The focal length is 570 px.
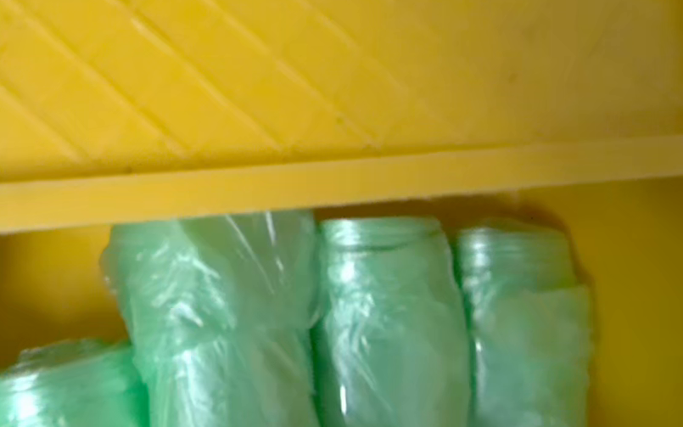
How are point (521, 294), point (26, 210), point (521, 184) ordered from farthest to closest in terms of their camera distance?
point (521, 294), point (521, 184), point (26, 210)

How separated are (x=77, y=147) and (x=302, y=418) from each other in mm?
58

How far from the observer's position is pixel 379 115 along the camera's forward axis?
0.292 ft

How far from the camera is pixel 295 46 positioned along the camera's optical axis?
3.42 inches

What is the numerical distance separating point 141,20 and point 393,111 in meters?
0.040

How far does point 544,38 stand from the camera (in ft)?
0.329

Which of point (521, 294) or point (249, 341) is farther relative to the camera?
point (521, 294)

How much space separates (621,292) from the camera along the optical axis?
13.7 cm

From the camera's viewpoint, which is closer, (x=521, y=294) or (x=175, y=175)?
(x=175, y=175)

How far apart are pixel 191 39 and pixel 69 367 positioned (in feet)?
0.199

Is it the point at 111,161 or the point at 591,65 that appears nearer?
the point at 111,161

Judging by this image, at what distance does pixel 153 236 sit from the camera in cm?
9.9

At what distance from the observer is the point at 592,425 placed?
0.148 meters

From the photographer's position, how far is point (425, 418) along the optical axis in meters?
0.114

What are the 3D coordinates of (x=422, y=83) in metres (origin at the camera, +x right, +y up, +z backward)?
(0.012, 0.019, -0.092)

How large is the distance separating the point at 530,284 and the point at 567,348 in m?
0.015

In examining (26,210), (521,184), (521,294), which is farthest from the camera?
(521,294)

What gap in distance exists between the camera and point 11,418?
0.098 m

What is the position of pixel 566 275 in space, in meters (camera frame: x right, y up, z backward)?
(0.050, -0.013, -0.141)

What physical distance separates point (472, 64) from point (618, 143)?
24 millimetres

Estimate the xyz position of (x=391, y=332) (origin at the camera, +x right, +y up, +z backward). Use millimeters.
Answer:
(9, -21, -114)

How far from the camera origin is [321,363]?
112 mm

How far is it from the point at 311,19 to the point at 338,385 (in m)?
0.063
